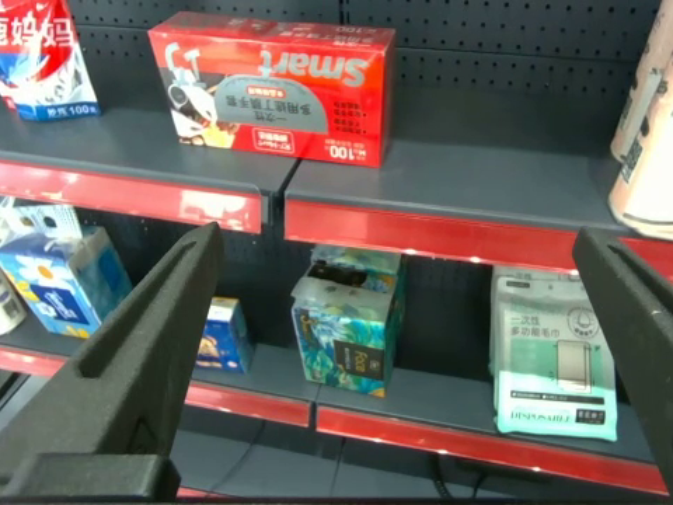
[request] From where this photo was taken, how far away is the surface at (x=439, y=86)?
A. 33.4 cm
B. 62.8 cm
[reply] B. 62.8 cm
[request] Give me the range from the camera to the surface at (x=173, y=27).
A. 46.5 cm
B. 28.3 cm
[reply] A. 46.5 cm
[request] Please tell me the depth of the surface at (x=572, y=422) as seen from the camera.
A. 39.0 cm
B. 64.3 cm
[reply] B. 64.3 cm
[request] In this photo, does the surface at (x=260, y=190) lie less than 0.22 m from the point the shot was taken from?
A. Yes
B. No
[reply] B. No
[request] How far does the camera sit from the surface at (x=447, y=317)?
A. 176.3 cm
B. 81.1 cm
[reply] B. 81.1 cm
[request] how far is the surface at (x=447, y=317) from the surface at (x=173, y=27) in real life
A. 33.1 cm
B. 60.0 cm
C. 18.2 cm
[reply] B. 60.0 cm
